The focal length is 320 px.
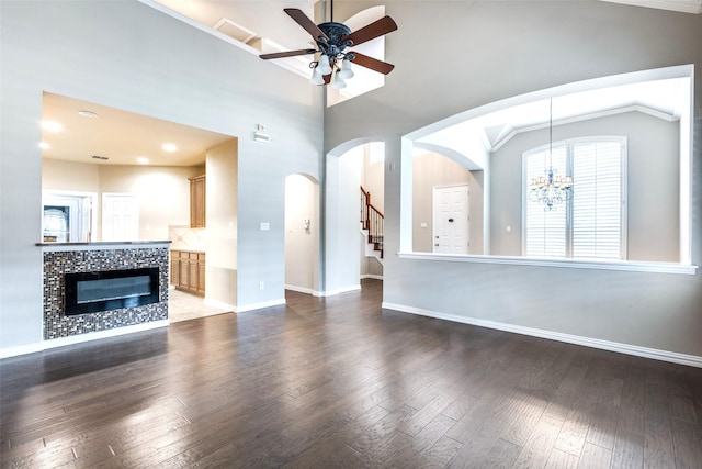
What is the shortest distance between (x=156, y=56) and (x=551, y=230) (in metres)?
7.72

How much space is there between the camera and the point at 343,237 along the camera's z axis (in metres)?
6.59

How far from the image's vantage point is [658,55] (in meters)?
3.14

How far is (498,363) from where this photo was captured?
3.09 meters

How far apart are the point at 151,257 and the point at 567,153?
7955mm

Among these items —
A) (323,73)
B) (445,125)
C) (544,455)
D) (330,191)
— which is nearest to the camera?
(544,455)

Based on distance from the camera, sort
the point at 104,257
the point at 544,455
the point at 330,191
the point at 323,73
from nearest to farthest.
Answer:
the point at 544,455 → the point at 323,73 → the point at 104,257 → the point at 330,191

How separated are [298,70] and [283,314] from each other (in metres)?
4.23

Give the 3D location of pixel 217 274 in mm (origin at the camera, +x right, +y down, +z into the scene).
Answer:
(-2256, 668, 5430)

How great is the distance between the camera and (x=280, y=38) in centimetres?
665

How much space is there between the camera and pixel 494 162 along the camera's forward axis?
776cm

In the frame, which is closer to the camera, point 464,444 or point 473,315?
point 464,444

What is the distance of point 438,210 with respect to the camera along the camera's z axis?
847 cm

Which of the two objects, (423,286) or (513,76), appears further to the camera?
(423,286)

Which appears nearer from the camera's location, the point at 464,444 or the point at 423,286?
the point at 464,444

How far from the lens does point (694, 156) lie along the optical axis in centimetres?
307

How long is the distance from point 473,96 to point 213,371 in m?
4.50

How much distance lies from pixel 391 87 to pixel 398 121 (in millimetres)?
610

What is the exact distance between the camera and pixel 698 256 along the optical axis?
3.04 meters

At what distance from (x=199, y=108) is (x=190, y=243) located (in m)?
3.65

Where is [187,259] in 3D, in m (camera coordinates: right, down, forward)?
(-3.38, 0.52, 6.61)

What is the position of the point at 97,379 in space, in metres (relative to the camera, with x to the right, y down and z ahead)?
(-2.14, 1.22, 2.71)

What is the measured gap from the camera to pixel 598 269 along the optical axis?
3.52 metres
